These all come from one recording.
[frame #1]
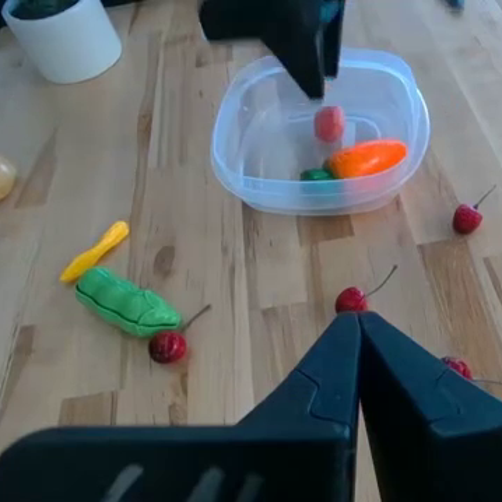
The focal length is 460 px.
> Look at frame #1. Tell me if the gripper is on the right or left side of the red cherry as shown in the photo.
right
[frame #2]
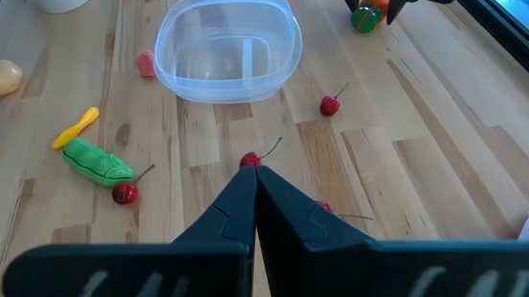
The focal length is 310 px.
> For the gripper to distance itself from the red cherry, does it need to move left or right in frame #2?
right
